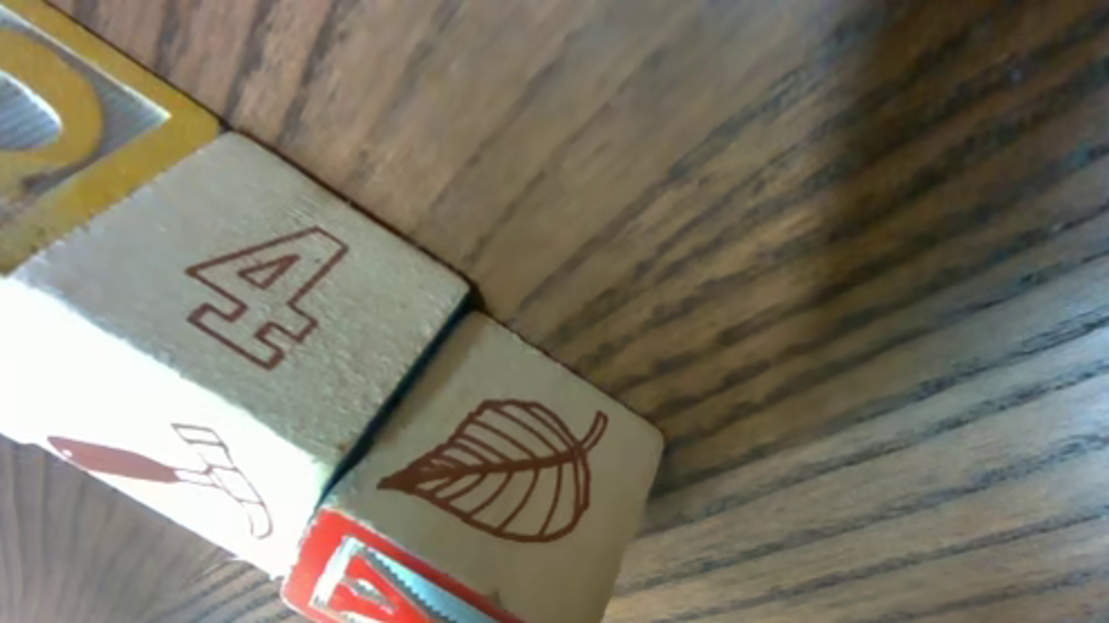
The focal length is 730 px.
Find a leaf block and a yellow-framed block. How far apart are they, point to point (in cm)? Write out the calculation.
Leaf block: pixel (498, 485), depth: about 7.4 cm
Yellow-framed block: pixel (23, 113), depth: about 6.6 cm
Gap in the image plane: about 5.5 cm
Depth gap = 7.4 - 6.6 = 0.8 cm
Distance = sqrt(gap in the image plane^2 + depth gap^2) = sqrt(5.5^2 + 0.8^2) = 5.6 cm
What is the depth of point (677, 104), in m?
0.061
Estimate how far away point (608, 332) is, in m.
0.082
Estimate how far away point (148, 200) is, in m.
0.068
